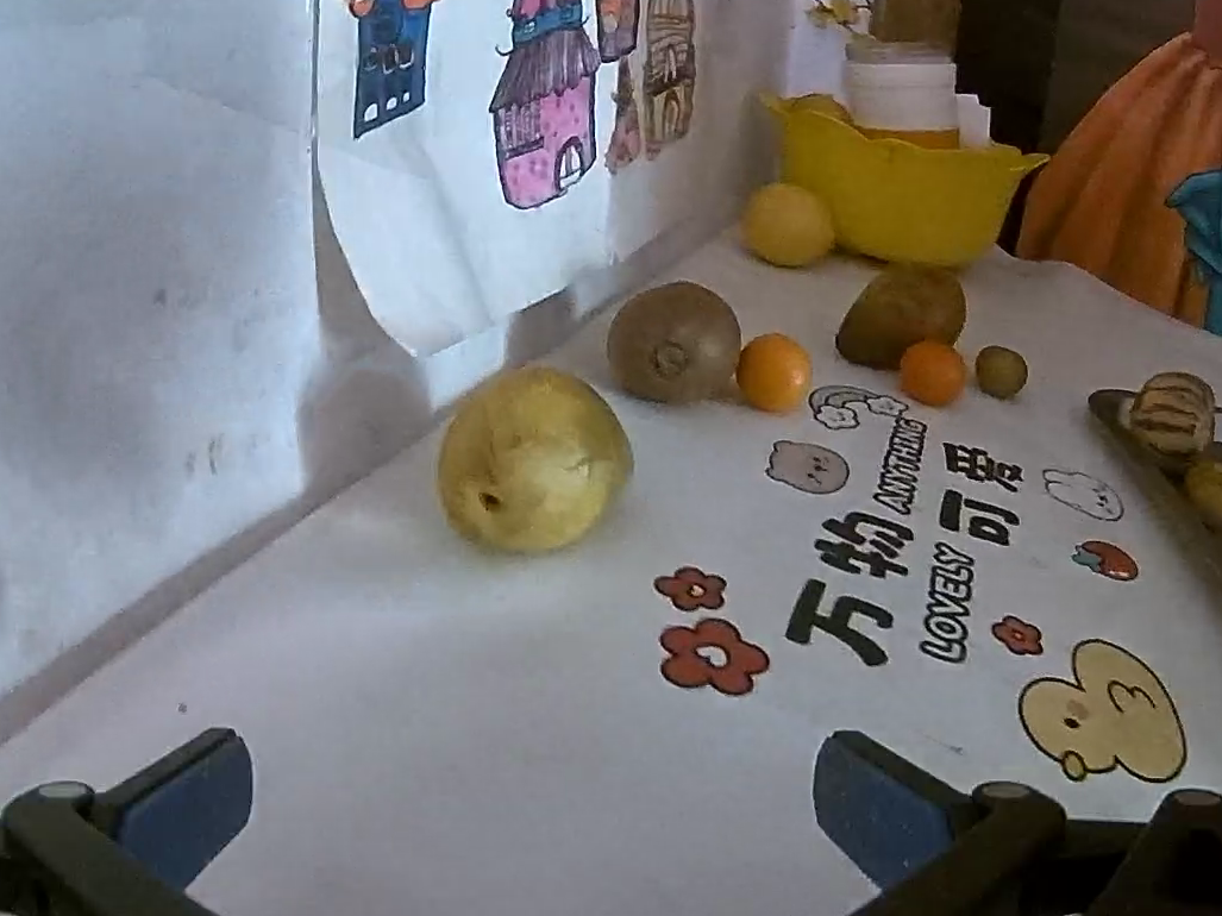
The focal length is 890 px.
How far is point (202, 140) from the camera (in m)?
0.20
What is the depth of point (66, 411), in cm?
19.4
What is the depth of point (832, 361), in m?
0.43
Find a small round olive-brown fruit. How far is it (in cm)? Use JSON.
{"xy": [674, 345], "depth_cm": 34.6}
